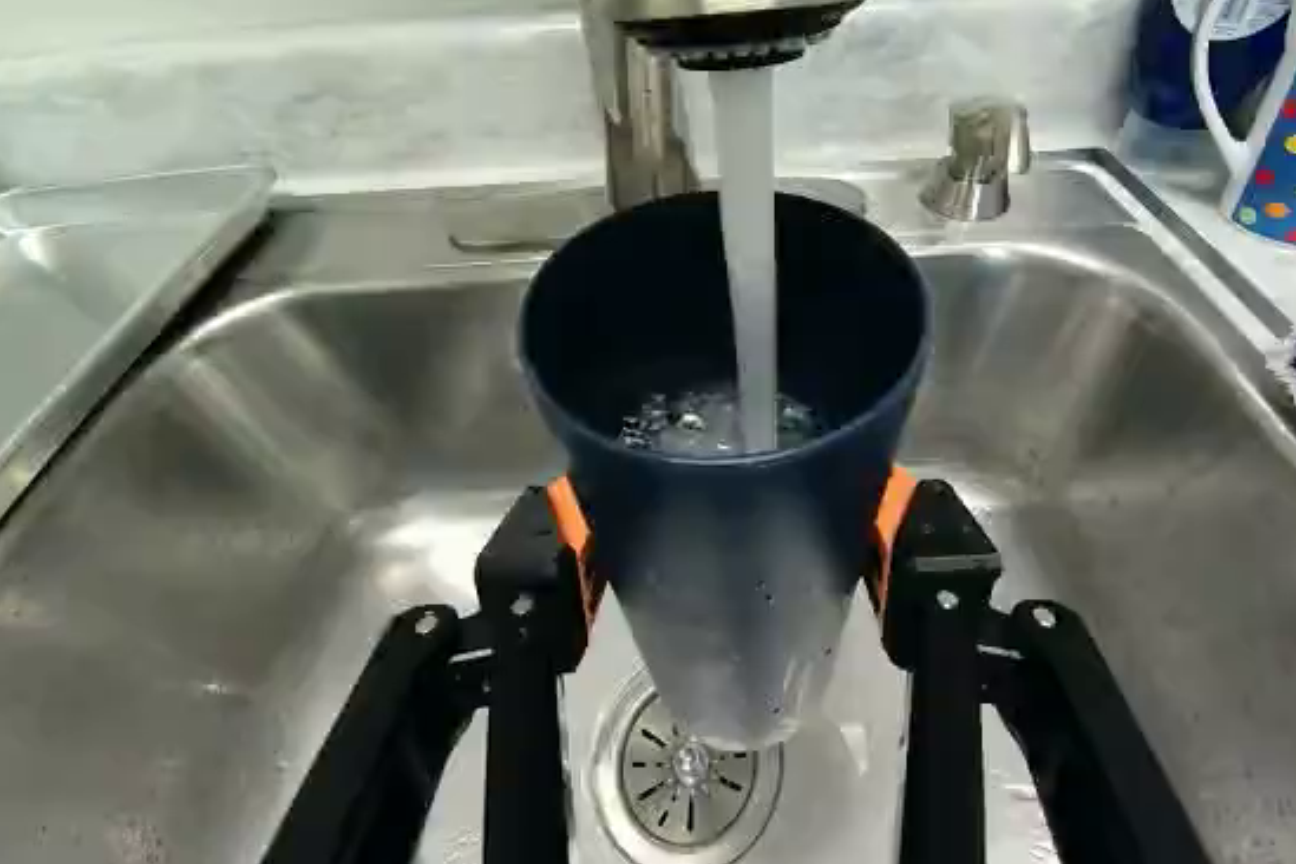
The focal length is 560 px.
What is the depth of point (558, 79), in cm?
37.3
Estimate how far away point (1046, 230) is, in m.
0.331
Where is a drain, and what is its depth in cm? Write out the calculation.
Pixel: (728, 843)
Edges: (596, 747), (762, 833)
Size in the image = √((762 − 596)² + (833 − 747)²) = 187 px
Real size ≈ 10.9 cm
Distance from the camera = focal length × real size ÷ size in the image = 560 × 10.9 ÷ 187 = 32.6 cm
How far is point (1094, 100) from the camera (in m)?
0.392
